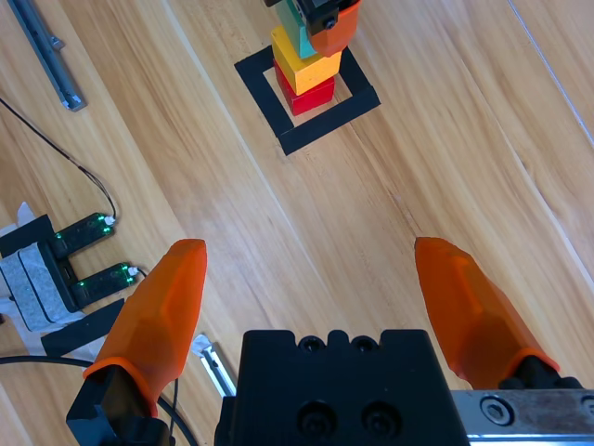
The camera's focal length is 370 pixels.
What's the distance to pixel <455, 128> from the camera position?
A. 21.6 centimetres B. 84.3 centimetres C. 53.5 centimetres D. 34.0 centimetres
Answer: D
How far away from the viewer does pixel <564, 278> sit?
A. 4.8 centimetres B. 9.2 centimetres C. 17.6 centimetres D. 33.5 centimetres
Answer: D
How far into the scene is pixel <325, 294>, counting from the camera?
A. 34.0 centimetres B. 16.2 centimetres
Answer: A
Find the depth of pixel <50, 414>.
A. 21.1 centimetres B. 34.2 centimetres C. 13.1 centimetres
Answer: B
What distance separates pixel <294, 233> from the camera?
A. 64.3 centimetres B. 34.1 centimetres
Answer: B
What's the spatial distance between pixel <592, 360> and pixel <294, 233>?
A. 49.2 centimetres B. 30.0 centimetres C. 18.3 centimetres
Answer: B
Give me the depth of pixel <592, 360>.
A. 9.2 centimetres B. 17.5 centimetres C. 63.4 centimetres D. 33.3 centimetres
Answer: D
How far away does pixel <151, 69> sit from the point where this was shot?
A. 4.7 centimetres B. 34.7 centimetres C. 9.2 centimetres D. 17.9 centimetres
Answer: B
